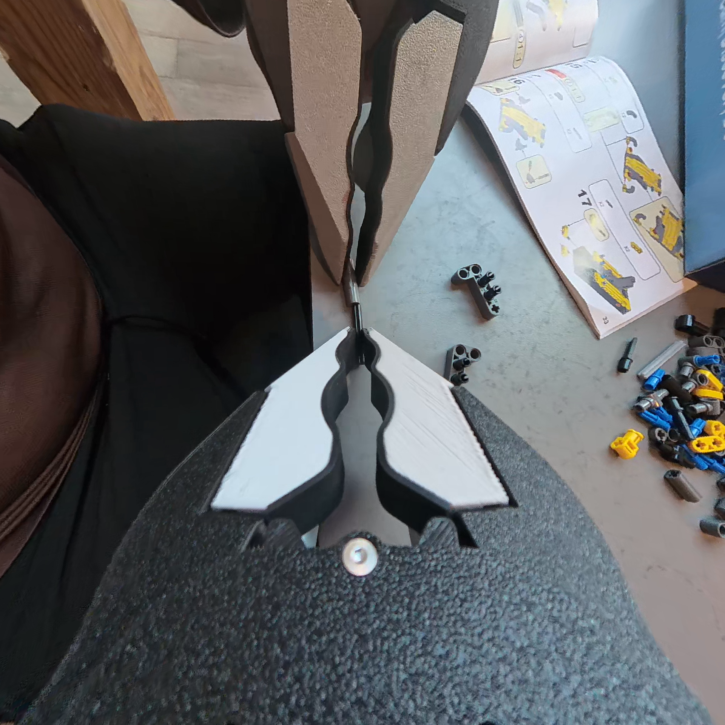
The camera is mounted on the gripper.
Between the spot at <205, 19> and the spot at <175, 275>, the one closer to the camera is the spot at <205, 19>.
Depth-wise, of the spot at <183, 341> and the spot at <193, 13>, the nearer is the spot at <193, 13>.
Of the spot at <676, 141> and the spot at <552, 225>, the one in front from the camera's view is the spot at <552, 225>.
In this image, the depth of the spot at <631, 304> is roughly 0.184m.
